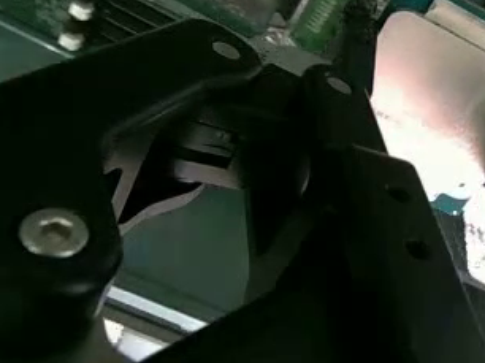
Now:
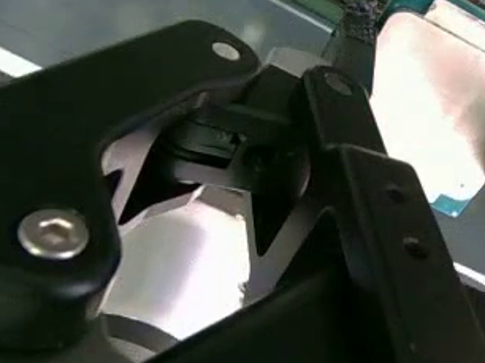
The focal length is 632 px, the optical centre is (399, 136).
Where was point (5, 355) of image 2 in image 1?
on the gripper
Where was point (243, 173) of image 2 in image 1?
on the gripper
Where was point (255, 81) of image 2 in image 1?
on the gripper
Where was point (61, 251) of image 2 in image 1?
on the gripper
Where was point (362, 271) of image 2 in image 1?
on the gripper
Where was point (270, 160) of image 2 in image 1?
on the gripper
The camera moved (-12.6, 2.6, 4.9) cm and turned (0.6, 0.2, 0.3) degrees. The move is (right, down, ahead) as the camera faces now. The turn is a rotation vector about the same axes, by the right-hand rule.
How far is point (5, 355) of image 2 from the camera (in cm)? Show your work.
Same point in image 1: it moves with the camera, so can't triangulate
Estimated depth ≈ 6.0 cm
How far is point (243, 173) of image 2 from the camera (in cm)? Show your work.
Same point in image 1: it moves with the camera, so can't triangulate
Estimated depth ≈ 10.6 cm
